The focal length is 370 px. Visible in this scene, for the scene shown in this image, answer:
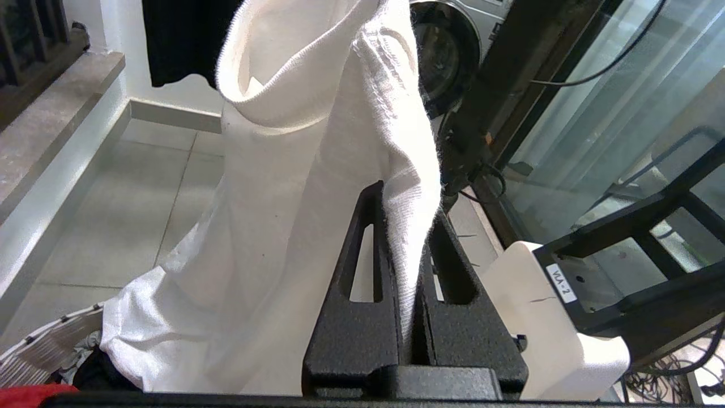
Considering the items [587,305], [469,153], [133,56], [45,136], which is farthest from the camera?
[133,56]

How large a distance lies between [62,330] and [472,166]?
2.134ft

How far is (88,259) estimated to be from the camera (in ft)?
2.977

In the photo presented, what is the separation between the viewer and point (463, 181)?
0.608m

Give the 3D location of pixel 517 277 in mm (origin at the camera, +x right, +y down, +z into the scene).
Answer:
(163, 72, 384)

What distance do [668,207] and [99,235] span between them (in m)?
1.166

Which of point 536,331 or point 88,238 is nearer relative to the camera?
point 536,331

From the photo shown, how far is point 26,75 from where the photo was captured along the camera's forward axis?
2.851 feet

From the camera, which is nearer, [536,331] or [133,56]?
[536,331]

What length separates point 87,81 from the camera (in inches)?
40.52

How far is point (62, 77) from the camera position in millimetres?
1001

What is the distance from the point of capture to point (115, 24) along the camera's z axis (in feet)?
3.751

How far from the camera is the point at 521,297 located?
1.224 feet

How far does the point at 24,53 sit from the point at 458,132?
1.030 metres

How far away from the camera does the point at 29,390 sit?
16.79 inches

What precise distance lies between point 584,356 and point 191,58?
74.4 centimetres

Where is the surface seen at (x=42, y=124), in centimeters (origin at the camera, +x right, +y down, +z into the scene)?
(-74.8, -19.7, 85.4)

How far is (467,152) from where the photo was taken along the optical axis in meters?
0.571

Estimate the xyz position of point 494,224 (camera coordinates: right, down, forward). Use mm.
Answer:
(577, 67, 1590)

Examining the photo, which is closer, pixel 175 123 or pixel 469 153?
pixel 469 153

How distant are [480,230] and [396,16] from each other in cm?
151.9

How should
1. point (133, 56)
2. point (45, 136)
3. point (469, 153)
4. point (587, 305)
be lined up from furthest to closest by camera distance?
point (133, 56) → point (45, 136) → point (469, 153) → point (587, 305)

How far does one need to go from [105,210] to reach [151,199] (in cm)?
12.3
